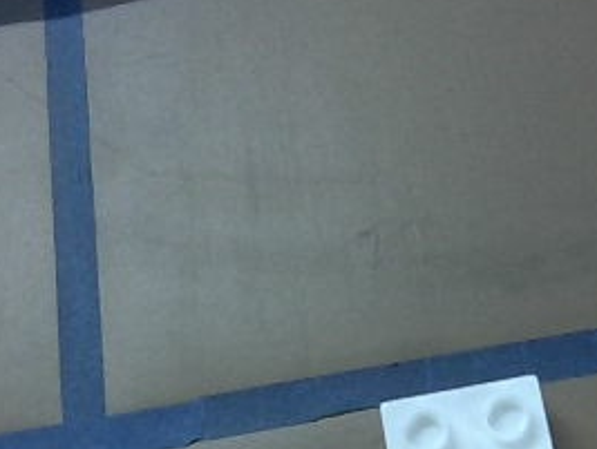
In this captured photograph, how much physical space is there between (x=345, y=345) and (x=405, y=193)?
0.038 m

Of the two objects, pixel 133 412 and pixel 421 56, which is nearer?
pixel 133 412

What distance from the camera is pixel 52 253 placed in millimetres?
249

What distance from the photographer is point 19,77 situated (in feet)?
0.881

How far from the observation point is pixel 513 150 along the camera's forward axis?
0.238 meters

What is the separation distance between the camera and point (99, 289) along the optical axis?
24.3 centimetres

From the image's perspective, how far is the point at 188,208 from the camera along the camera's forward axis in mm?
247

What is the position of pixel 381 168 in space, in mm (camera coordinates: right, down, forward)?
(19, -13, 242)

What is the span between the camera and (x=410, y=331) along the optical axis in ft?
0.741

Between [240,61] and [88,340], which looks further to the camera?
[240,61]

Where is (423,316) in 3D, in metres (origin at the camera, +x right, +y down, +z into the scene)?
(0.028, 0.020, 0.227)

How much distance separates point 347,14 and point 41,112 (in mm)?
79

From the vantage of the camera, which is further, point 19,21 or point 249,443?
point 19,21

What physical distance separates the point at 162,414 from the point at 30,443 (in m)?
0.030

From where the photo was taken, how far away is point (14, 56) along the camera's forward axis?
0.890 ft

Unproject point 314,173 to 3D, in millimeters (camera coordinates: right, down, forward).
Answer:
(4, -12, 245)

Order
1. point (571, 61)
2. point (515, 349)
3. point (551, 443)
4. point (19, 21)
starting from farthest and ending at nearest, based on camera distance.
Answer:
point (19, 21) > point (571, 61) > point (515, 349) > point (551, 443)

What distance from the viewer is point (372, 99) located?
24.9 centimetres

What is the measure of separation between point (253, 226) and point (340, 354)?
37 millimetres

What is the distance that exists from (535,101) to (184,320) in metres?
0.095

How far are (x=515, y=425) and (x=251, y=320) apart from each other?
6.7cm

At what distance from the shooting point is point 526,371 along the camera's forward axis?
0.218 m

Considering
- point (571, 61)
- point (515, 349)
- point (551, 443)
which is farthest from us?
point (571, 61)
